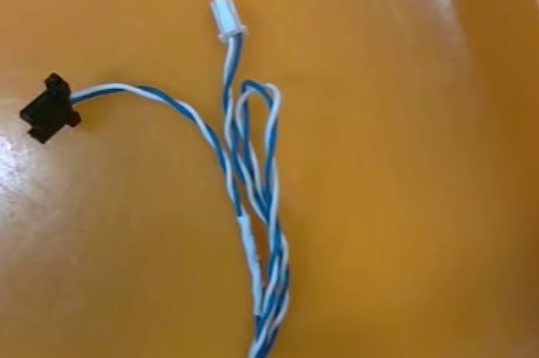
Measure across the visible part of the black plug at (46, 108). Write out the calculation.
True size: about 1.0 cm
Edge pixels: (24, 121), (70, 96)
Size in pixels = sqrt((70 - 24)^2 + (121 - 96)^2) = 52 px
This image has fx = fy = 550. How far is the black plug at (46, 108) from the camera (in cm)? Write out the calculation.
Depth = focal length * true size / size in pixels = 550 * 1.0 / 52 = 10.6 cm
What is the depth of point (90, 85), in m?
0.12
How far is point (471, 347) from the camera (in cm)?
12.8
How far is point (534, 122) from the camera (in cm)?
12.1
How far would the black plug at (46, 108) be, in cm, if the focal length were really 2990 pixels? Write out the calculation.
Depth = focal length * true size / size in pixels = 2990 * 1.0 / 52 = 57.5 cm
